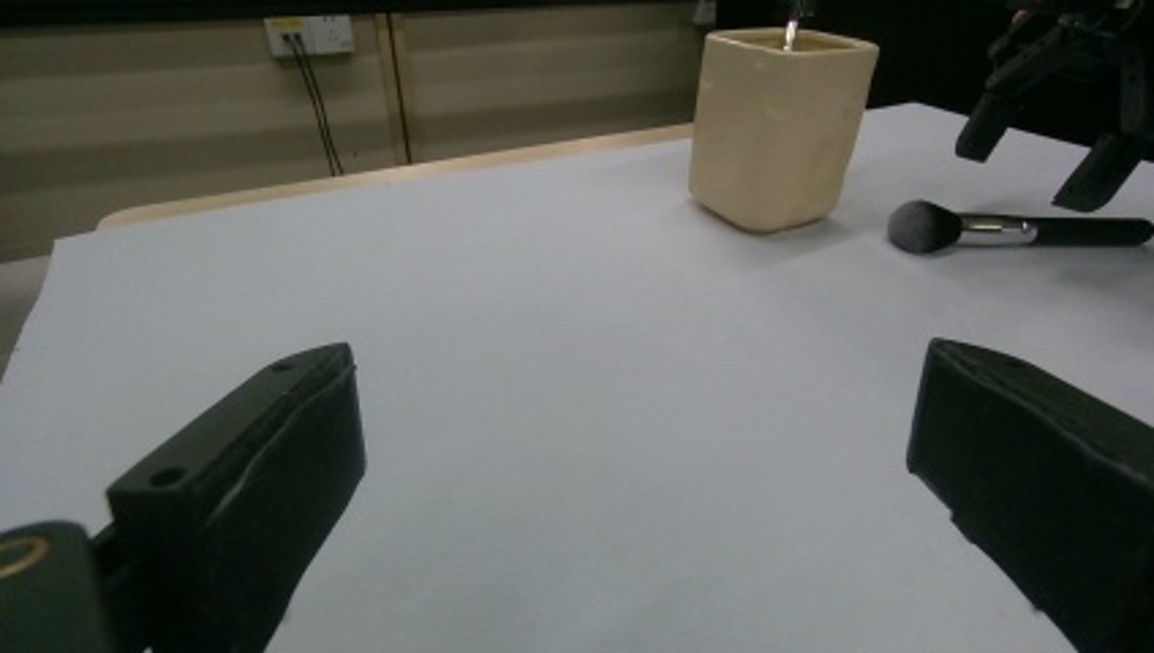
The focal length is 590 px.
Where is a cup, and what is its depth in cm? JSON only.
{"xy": [779, 129], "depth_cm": 33.1}
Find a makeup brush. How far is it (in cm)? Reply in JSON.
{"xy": [1016, 229], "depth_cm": 35.8}
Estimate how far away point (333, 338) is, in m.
0.277
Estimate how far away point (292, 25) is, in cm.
122.7
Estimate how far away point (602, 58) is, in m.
1.671
